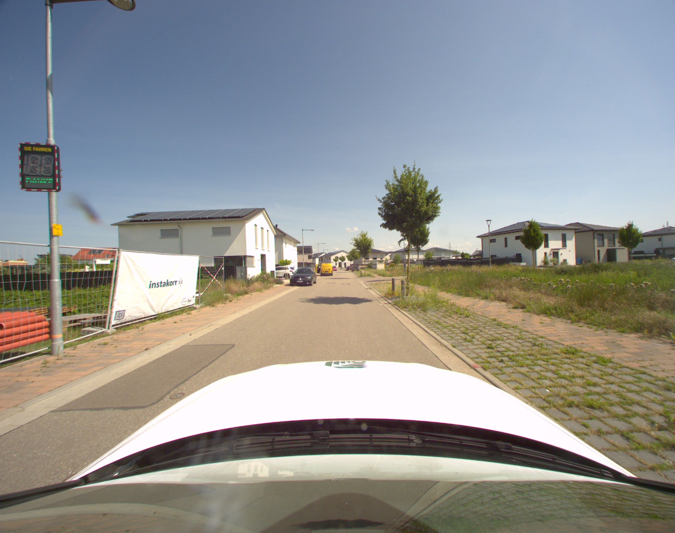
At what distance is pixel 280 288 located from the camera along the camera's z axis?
17.9m

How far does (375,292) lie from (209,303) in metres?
8.32

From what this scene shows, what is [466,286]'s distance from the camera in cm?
1154

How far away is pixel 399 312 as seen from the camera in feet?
26.8

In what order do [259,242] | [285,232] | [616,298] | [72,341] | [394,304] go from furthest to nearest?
[285,232] → [259,242] → [394,304] → [616,298] → [72,341]

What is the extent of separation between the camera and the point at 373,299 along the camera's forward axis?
11405mm

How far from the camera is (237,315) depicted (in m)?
8.10

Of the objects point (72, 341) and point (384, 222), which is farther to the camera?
point (384, 222)

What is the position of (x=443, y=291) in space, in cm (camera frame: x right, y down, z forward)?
(504, 132, 1254)

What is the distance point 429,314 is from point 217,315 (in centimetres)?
670

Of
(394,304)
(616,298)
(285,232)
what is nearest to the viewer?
(616,298)

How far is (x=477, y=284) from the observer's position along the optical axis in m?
10.9

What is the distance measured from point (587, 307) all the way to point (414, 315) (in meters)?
3.93

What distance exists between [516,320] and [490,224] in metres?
22.6

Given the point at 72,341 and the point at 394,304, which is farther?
the point at 394,304

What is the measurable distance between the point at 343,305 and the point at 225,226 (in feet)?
52.0

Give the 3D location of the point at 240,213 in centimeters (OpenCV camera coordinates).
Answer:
(-924, -460, 2290)

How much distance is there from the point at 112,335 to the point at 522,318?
382 inches

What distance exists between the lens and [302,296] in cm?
1321

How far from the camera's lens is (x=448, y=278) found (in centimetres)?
1415

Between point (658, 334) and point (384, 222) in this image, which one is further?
point (384, 222)

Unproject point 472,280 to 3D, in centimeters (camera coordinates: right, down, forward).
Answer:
(586, 71, 1134)

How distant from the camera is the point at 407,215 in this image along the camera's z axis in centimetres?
1048
